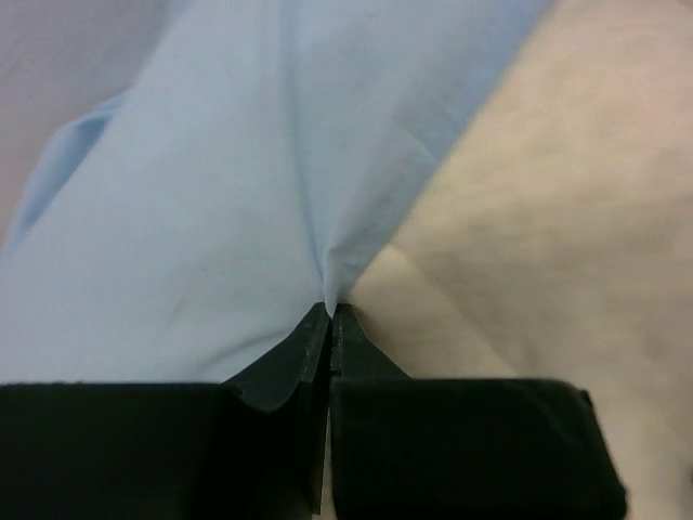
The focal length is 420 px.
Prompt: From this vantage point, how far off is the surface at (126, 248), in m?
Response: 0.178 metres

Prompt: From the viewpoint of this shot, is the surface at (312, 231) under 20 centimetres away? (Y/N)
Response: Y

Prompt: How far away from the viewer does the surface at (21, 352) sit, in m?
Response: 0.185 metres

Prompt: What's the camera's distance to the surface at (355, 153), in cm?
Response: 15.1 centimetres

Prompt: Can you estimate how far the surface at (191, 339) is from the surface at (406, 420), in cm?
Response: 14.9 centimetres

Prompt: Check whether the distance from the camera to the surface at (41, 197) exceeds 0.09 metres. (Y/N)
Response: Y

